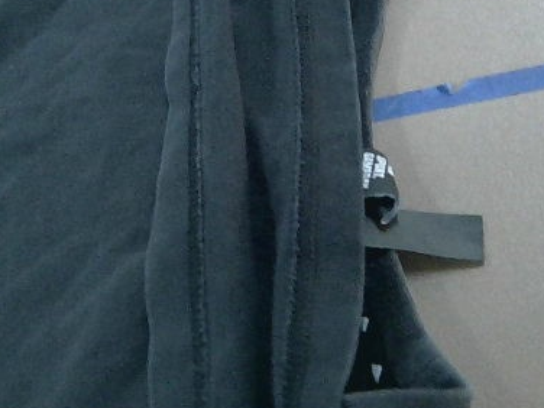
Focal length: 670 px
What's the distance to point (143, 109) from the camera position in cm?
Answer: approx. 25.6 cm
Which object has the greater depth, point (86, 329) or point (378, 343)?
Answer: point (86, 329)
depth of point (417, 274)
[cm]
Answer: approx. 20.9 cm
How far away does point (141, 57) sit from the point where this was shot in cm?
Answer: approx. 26.7 cm
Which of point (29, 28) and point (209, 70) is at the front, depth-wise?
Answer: point (209, 70)
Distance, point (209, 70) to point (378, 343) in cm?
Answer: approx. 10.8 cm
